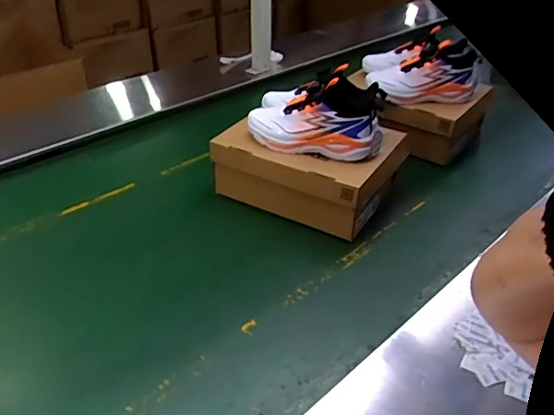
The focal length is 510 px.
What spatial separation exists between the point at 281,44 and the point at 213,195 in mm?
967

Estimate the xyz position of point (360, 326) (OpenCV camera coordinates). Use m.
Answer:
(0.120, 0.171, 0.734)

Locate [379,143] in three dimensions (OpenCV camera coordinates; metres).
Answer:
(0.181, -0.113, 0.901)

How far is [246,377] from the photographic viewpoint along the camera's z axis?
2.180ft

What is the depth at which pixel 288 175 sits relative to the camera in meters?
0.878

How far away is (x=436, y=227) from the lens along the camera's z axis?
939 mm

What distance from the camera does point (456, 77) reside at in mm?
1092

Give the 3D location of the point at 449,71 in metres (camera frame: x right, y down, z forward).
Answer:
(0.365, -0.289, 1.086)

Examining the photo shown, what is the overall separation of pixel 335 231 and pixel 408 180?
21.1cm

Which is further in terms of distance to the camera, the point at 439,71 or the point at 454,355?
the point at 439,71

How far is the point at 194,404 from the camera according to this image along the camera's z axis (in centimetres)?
62.6

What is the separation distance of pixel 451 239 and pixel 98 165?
75.3 centimetres

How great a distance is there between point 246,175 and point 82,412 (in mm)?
471

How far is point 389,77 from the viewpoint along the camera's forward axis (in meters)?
1.126

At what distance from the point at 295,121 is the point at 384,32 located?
0.984 m

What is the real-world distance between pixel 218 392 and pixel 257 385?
50 millimetres

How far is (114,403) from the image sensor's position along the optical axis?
62.9 cm

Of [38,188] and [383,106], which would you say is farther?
[38,188]

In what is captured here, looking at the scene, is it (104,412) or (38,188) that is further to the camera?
(38,188)

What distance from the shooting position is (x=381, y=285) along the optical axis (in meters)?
0.802

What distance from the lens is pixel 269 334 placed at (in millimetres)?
723

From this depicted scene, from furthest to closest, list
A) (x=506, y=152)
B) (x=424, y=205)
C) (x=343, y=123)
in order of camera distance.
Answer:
1. (x=506, y=152)
2. (x=424, y=205)
3. (x=343, y=123)

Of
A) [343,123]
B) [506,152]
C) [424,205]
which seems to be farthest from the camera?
[506,152]
